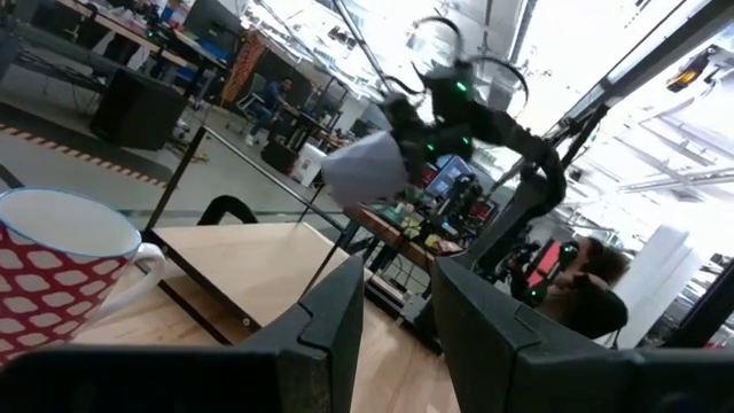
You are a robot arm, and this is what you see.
In the comparison between the point at column 28, row 161 and the point at column 155, row 30, the closer to the camera is the point at column 28, row 161.
Seen from the camera, the point at column 663, row 146 lies further off than the point at column 131, row 181 by about 0.90 m.
The point at column 110, row 164 is at a depth of 2.67 m.
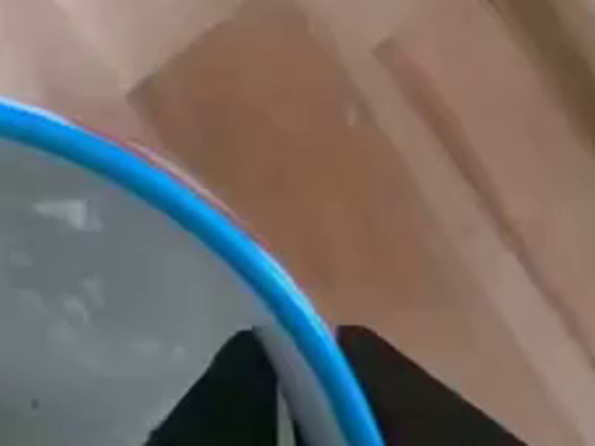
In the comparison between the point at column 436, row 418 and the point at column 470, row 245, the closer to the camera is the point at column 436, row 418.
Seen from the camera, the point at column 349, row 289 lies further off than the point at column 72, row 386 by about 0.04 m.
The point at column 452, row 182 is at a depth of 0.17 m.
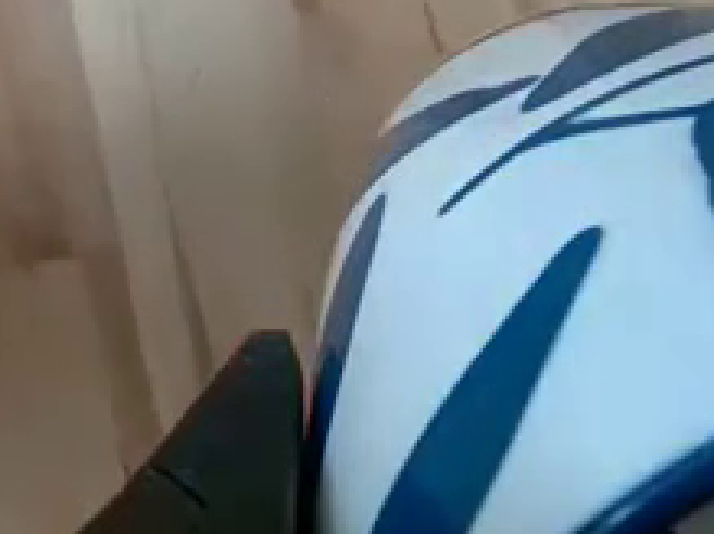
In the comparison between the point at column 66, row 177 and the point at column 477, row 398, the closer to the camera is the point at column 477, row 398.
Seen from the camera, the point at column 376, row 89 lies further off than the point at column 480, row 424 by about 0.14 m.
The point at column 53, row 337 is at a depth of 0.21 m.
